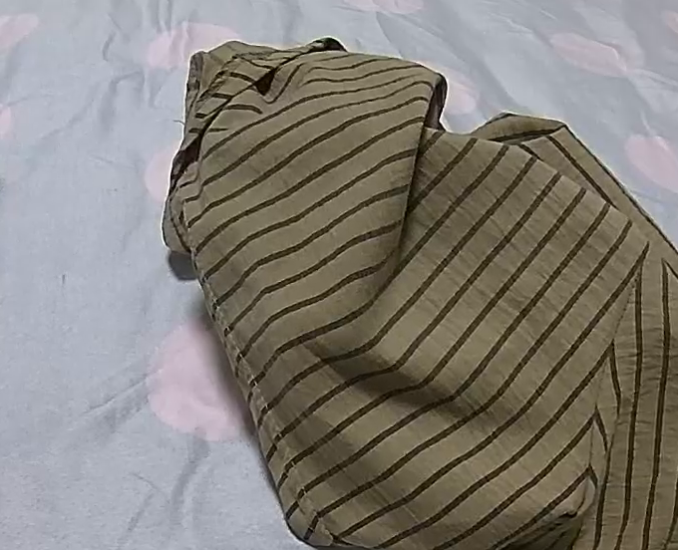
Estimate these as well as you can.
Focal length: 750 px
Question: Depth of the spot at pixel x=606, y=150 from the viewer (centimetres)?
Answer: 47.4 centimetres

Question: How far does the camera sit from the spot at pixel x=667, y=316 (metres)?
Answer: 0.252 metres

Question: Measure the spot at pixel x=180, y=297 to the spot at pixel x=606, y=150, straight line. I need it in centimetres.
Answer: 29.6 centimetres

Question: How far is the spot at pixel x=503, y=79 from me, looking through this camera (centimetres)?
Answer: 51.5 centimetres

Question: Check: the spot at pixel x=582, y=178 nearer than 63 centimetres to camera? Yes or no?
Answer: Yes

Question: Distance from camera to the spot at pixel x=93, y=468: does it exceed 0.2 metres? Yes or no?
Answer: Yes

